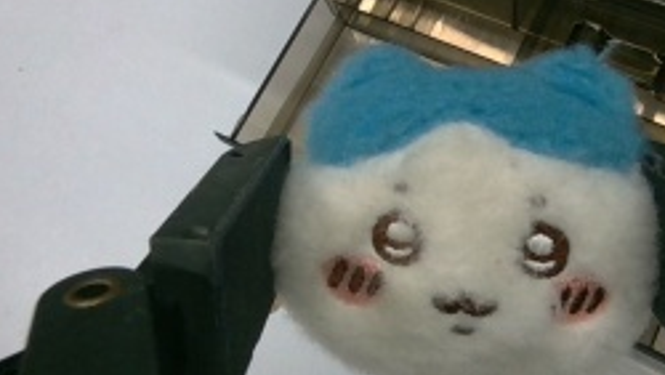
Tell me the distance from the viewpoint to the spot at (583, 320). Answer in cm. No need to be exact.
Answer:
7 cm from the camera.
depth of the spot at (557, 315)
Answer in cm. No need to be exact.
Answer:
7 cm, roughly.
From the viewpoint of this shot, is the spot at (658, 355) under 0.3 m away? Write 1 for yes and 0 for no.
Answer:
1
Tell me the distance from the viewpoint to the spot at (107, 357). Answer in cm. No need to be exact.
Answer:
6 cm.
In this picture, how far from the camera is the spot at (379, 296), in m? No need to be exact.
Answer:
Depth: 0.07 m.
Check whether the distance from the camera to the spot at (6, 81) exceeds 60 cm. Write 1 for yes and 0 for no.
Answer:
0
